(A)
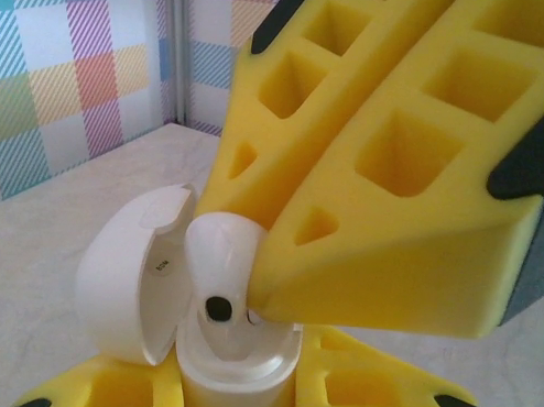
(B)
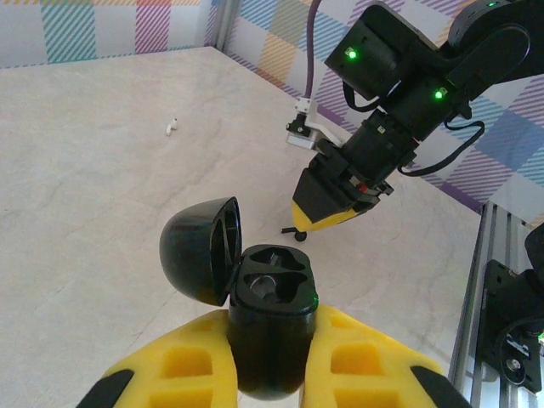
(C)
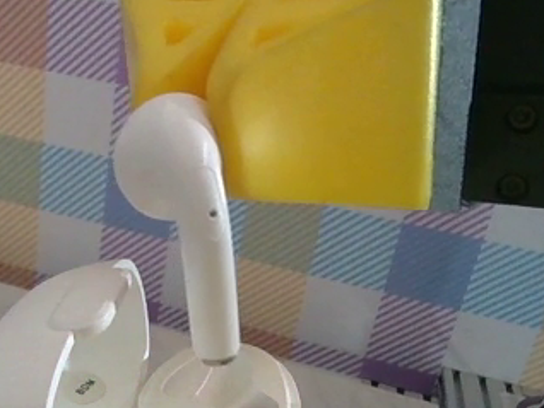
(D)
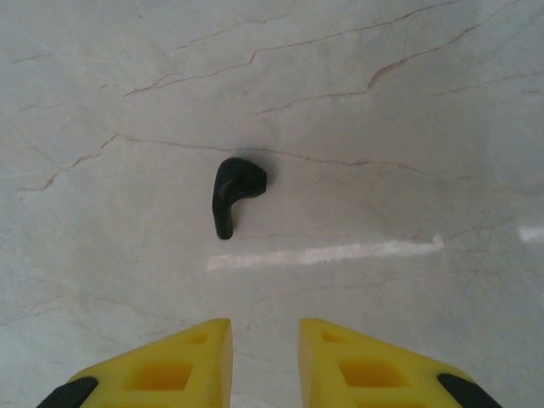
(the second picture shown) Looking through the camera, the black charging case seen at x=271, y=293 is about 84 mm away.
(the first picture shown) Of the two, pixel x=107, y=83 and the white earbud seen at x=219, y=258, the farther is pixel x=107, y=83.
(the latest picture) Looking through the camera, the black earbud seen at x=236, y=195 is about 116 mm away.
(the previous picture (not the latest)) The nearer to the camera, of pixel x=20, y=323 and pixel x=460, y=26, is pixel x=20, y=323.
